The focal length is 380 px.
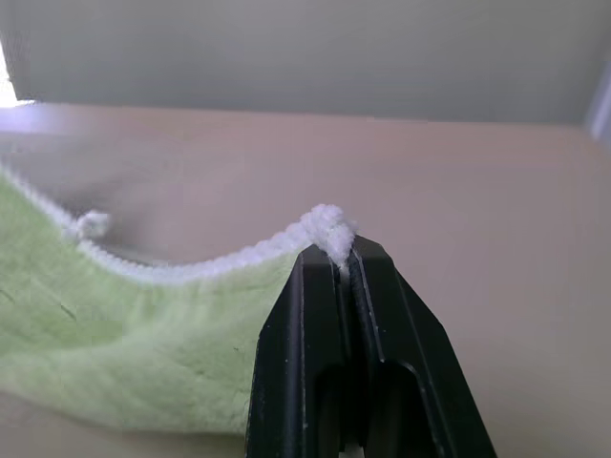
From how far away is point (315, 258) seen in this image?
0.080 metres

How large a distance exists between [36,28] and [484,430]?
112.9 cm

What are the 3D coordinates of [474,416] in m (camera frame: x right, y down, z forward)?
(0.026, 0.028, 0.055)

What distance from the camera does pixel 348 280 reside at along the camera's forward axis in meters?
0.079

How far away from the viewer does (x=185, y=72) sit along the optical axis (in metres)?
0.855

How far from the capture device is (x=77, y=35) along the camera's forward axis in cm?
84.8

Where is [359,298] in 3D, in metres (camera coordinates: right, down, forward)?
(0.011, 0.013, 0.069)

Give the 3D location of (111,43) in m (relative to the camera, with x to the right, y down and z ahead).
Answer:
(-0.427, -0.421, 0.845)

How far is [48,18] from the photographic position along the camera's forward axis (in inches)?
33.20

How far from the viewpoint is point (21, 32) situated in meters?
0.863

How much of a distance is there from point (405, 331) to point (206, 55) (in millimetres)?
905

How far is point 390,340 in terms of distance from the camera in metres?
0.061

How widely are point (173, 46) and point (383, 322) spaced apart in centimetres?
93.1

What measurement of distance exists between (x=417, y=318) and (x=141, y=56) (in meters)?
0.963

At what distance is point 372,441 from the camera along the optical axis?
0.063 m

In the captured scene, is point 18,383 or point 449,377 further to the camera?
point 18,383

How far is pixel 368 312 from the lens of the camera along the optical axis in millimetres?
65
